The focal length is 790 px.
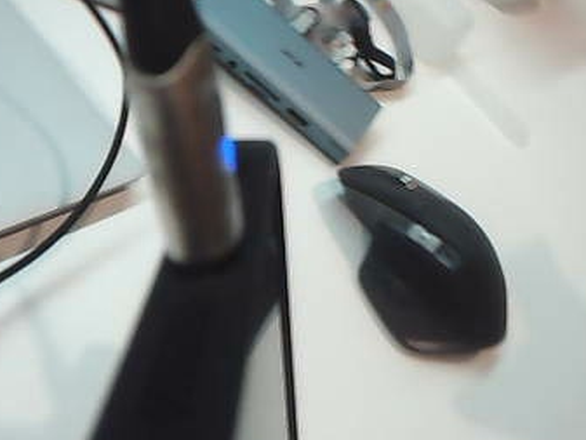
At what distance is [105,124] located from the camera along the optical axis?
363 mm

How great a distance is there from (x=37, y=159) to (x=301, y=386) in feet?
0.490

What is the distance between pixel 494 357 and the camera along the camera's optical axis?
43.0 cm

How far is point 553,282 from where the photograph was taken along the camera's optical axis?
1.637ft

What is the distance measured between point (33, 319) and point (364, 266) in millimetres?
171

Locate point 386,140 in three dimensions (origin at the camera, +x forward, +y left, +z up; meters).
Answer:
(0.495, -0.059, 0.051)

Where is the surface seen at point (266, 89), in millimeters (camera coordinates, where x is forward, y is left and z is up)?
(442, 15, 73)

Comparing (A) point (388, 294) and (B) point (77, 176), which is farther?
(A) point (388, 294)

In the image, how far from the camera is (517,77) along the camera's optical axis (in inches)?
25.21

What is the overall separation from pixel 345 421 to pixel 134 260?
117mm

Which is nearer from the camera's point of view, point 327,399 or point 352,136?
point 327,399

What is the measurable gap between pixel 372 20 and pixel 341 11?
0.163ft

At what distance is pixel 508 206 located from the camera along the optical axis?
0.523 m

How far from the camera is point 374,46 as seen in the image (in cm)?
51.6

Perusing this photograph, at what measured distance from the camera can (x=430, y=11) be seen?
0.564 meters

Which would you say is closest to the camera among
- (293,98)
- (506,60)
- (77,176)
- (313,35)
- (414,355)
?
(77,176)

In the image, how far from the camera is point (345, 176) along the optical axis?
0.426 metres
